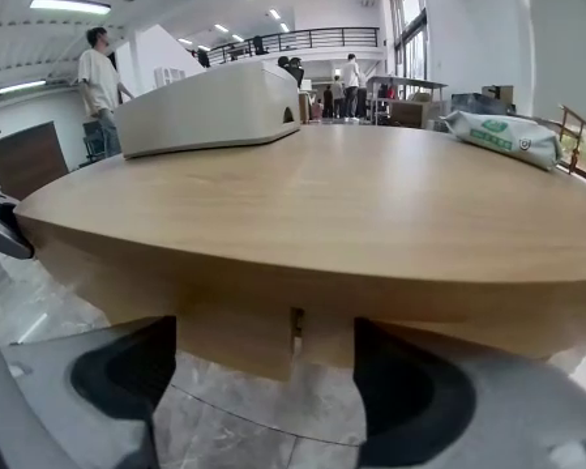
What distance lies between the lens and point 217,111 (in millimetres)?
167

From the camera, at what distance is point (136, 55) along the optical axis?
2.182 meters

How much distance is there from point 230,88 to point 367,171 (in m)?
0.147

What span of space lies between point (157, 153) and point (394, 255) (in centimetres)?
29.0

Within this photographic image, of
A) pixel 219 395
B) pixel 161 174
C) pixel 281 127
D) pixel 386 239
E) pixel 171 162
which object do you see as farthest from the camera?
pixel 219 395

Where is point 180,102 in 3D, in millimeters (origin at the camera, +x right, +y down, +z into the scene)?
(-119, -145, 166)

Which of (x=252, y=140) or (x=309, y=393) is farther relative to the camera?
(x=309, y=393)

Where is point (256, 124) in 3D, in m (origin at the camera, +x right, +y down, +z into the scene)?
(-0.033, -0.108, 0.174)

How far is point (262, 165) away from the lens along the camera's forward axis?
0.123m

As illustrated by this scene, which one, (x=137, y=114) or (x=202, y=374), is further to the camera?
(x=202, y=374)

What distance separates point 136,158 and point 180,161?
14.8 cm

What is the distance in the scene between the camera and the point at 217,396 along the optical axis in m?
0.348

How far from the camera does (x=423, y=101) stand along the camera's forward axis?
9.594ft

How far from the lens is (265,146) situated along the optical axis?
18.4 cm

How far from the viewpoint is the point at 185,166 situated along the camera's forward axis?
5.37 inches

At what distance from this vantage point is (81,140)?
3270 millimetres

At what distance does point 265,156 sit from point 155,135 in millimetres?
170
